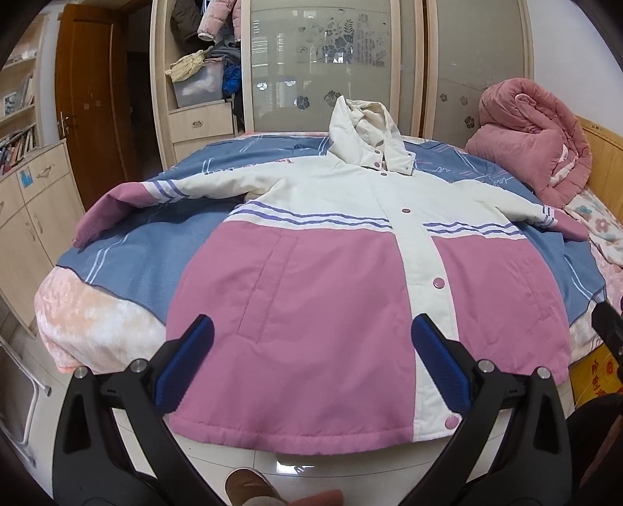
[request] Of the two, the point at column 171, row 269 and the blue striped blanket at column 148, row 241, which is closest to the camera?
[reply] the point at column 171, row 269
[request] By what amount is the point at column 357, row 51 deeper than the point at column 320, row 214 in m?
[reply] 0.548 m
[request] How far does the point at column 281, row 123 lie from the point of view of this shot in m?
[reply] 1.156 m
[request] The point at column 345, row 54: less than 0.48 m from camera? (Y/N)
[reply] N
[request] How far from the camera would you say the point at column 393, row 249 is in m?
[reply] 0.291 m
